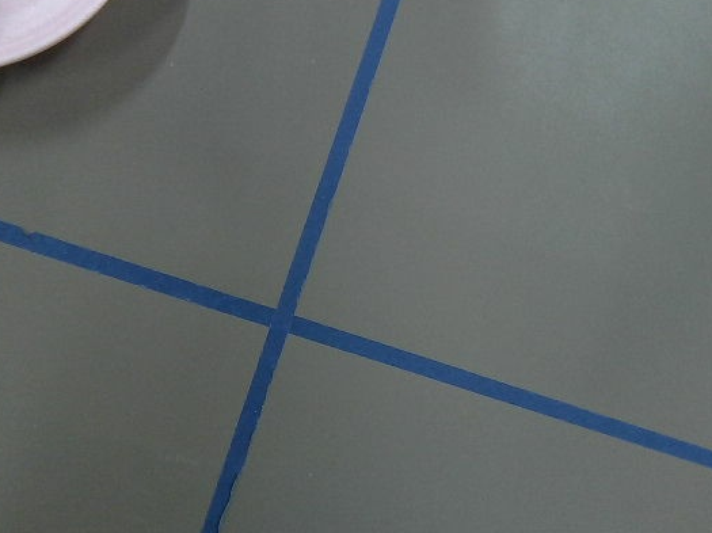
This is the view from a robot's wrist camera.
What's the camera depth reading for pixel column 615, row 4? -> 37.6 centimeters
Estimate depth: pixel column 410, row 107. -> 35.3 centimeters
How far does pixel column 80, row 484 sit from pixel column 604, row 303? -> 29.8 centimeters
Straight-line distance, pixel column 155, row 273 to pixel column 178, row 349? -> 4.1 centimeters
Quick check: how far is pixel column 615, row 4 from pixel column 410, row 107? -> 14.6 centimeters
